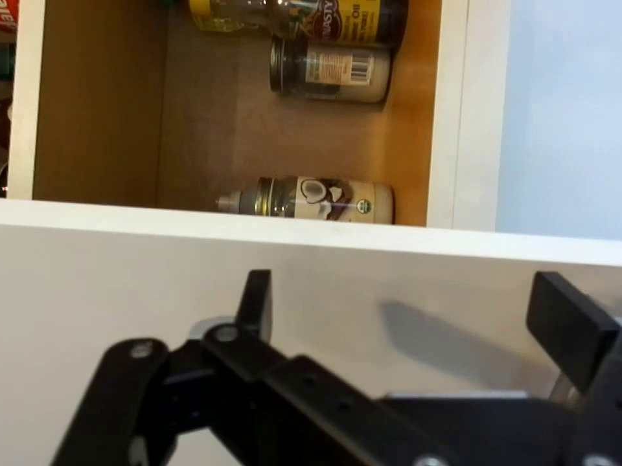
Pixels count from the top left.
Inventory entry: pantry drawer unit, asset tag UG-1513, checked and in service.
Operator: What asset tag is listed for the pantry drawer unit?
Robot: UG-1513
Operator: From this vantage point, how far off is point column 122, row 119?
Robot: 48.9 centimeters
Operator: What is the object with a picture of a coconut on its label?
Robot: It is a jar with a pale label, lying on its side.
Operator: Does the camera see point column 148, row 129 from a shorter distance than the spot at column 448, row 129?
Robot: no
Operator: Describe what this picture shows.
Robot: A black robot gripper is in front of an open white-fronted drawer with a brown interior holding several jars and bottles lying on their sides.
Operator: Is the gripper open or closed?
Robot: It is open.
